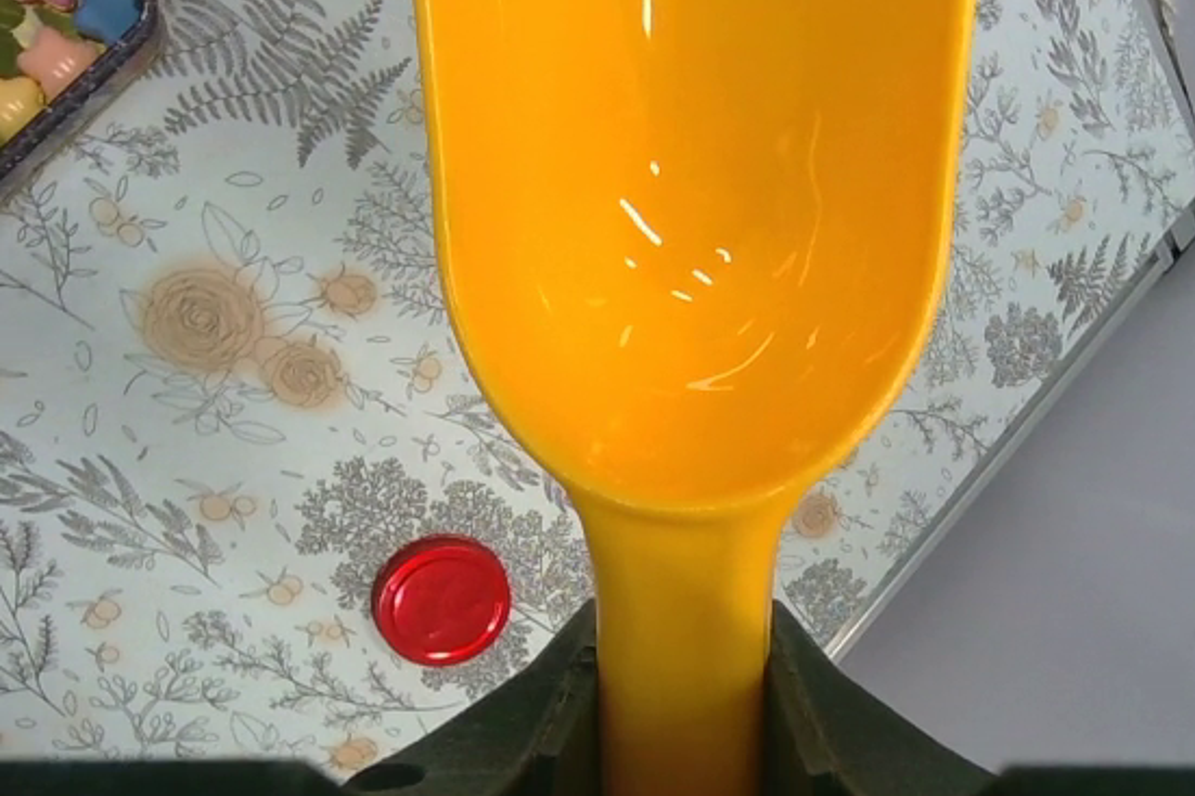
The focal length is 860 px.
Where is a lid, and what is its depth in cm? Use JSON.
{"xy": [441, 597], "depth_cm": 40.0}
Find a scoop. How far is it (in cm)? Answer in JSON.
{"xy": [697, 172], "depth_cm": 10.3}
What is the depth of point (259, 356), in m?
0.35
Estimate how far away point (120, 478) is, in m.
0.34
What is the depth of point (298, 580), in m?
0.38
